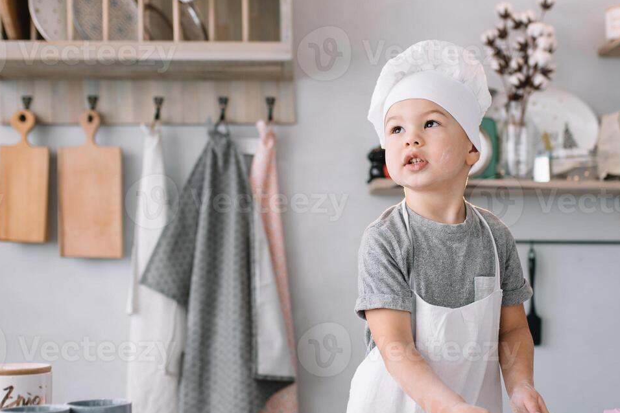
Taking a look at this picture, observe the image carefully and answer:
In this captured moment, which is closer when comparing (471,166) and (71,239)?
(471,166)

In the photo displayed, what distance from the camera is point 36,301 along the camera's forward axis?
2.12 metres

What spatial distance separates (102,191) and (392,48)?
87 centimetres

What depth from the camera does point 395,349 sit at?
0.98 m

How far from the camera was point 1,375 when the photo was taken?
79 cm

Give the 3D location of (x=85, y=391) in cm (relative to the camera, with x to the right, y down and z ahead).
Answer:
(-59, 49, 210)

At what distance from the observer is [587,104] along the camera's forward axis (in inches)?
85.0

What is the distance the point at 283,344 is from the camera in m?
1.96

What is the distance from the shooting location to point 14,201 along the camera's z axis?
2083mm

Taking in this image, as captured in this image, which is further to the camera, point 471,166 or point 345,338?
point 345,338

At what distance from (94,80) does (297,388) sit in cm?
98

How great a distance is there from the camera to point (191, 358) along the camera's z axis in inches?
77.1

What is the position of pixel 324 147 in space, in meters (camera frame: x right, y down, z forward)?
(0.04, -0.16, 2.14)

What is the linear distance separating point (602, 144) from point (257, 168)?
3.05 ft

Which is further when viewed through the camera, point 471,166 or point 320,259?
point 320,259

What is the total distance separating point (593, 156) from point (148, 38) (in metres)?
1.18

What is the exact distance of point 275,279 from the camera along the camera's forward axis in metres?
2.05

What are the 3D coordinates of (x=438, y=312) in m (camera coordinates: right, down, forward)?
(0.18, 0.15, 1.07)

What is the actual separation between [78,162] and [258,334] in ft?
2.15

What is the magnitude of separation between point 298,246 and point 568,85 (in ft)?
2.91

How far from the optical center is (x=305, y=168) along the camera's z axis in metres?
2.14
